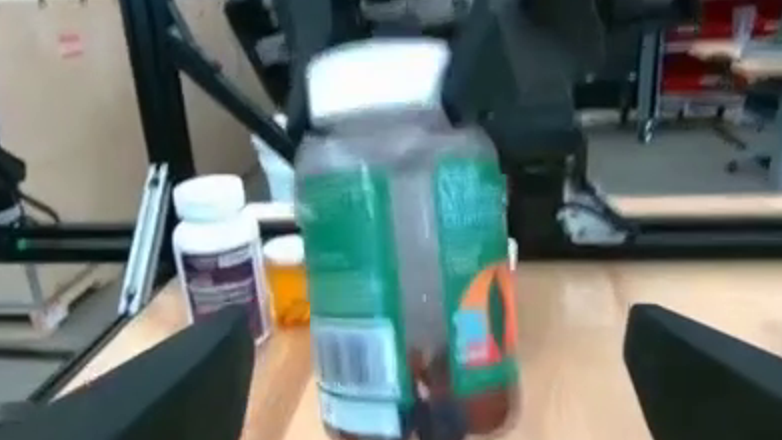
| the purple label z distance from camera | 480 mm. |
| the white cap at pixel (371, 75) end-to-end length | 41 mm. |
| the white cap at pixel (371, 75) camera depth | 183 mm. |
